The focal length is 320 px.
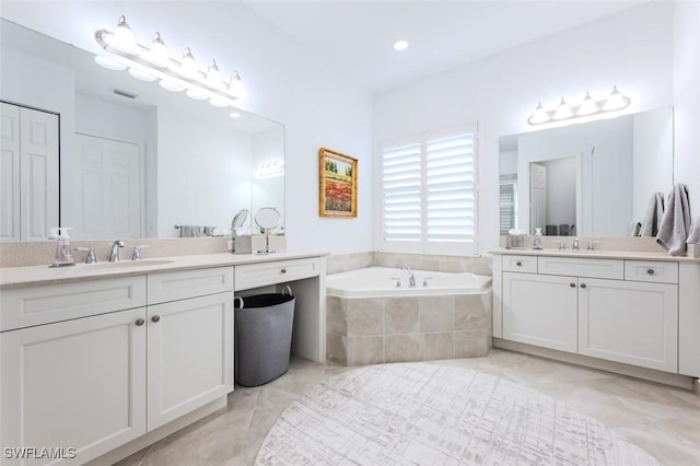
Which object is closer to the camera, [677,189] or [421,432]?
[421,432]

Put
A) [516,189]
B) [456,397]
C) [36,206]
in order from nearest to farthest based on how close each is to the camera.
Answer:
[36,206] → [456,397] → [516,189]

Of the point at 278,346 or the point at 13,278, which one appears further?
the point at 278,346

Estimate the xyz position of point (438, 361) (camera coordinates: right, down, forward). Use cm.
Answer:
(67, 98, 240)

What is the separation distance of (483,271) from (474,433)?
71.5 inches

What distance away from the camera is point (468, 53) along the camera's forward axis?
120 inches

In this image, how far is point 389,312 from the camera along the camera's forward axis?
239cm

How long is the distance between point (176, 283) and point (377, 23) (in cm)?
248

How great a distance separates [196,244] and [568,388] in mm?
2583

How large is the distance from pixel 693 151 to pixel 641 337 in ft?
4.08

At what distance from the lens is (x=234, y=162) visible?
7.80ft

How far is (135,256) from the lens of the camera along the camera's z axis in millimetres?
1785

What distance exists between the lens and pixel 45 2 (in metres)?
1.52

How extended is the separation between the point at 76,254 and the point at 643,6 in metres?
4.18

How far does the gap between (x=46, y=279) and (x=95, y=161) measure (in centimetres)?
87

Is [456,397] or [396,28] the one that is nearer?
[456,397]

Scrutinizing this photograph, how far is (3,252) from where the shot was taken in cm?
140

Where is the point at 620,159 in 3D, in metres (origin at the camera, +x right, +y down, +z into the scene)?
(2.19, -0.60, 2.55)

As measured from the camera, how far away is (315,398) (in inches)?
73.6

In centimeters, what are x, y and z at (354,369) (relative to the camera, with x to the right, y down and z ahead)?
(4, 98, 228)

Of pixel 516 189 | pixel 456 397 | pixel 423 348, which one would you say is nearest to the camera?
pixel 456 397

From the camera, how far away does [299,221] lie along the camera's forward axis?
2.88 metres

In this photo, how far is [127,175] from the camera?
1818mm
